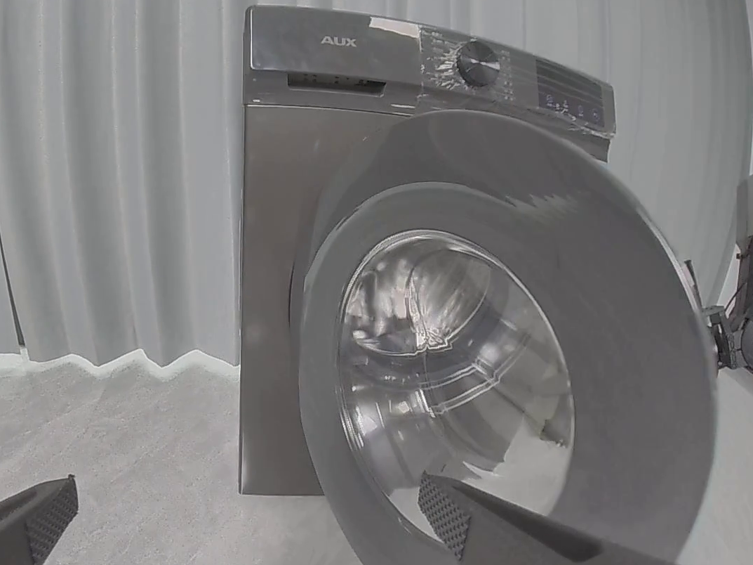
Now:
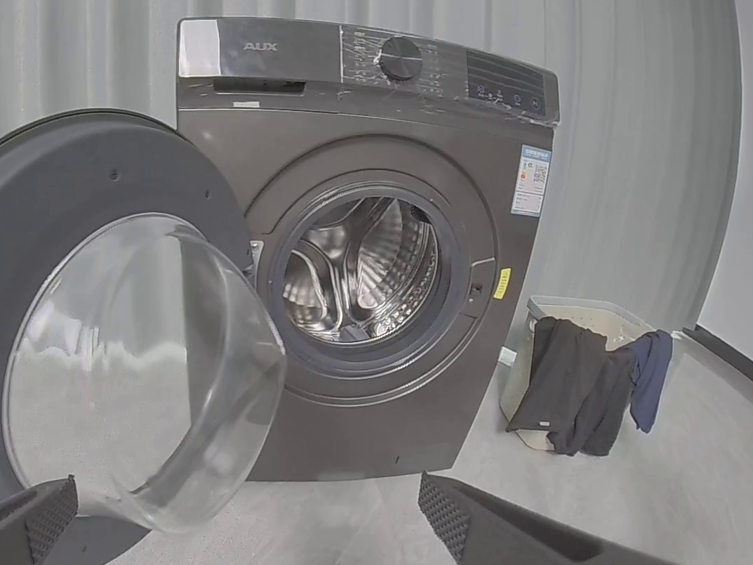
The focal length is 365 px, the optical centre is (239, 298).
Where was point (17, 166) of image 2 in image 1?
moved
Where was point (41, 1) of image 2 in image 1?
out of view
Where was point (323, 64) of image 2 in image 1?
[403, 64]
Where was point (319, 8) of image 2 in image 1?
[358, 7]
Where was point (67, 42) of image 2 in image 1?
[93, 35]
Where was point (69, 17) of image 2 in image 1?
[95, 9]
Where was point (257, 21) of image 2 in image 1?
[333, 14]
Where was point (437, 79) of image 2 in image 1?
[510, 86]
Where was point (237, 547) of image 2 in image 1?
out of view
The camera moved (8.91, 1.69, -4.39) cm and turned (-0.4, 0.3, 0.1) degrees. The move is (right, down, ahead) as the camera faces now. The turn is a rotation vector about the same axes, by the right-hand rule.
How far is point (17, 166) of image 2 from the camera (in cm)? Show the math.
Match in image 1: it moved, so can't triangulate
Estimated depth ≈ 19.2 cm
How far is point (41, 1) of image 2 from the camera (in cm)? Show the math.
Match in image 1: out of view, so can't triangulate
Estimated depth ≈ 75.0 cm
